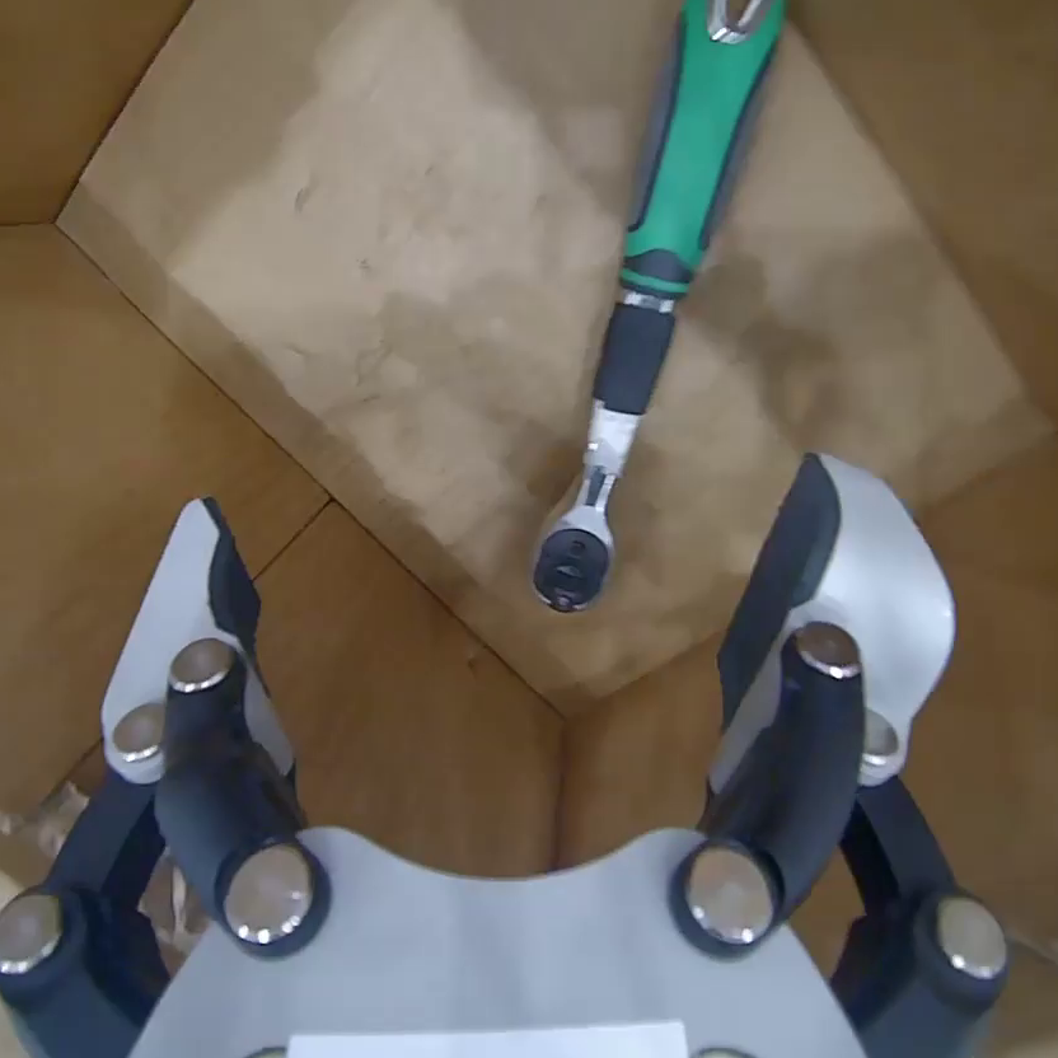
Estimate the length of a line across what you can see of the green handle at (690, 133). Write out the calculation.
Actual size ≈ 2.8 cm
Edges: (650, 121), (743, 149)
Size in the image = sqrt((743 - 650)^2 + (149 - 121)^2) = 97 px
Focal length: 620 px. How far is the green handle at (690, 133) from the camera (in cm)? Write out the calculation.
Distance = focal length * actual size / size in the image = 620 * 2.8 / 97 = 17.9 cm
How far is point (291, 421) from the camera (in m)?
0.238
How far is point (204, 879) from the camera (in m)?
0.062
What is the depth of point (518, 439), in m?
0.230
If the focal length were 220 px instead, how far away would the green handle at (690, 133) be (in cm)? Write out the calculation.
Distance = focal length * actual size / size in the image = 220 * 2.8 / 97 = 6.4 cm
